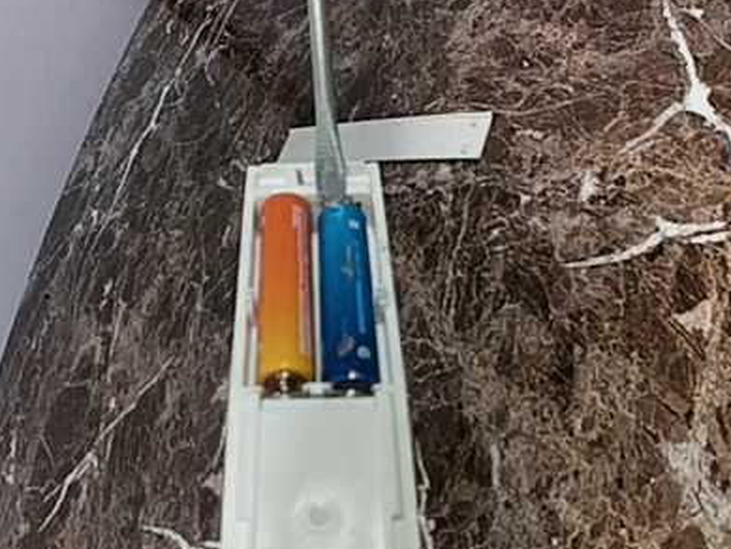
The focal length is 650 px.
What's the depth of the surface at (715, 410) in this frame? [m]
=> 0.203m
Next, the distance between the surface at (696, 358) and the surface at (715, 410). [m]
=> 0.021m
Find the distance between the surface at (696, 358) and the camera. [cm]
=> 21.5cm
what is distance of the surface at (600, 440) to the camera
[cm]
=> 22.3cm
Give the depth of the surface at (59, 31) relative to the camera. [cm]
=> 68.5cm
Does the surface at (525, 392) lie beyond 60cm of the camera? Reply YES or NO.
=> NO
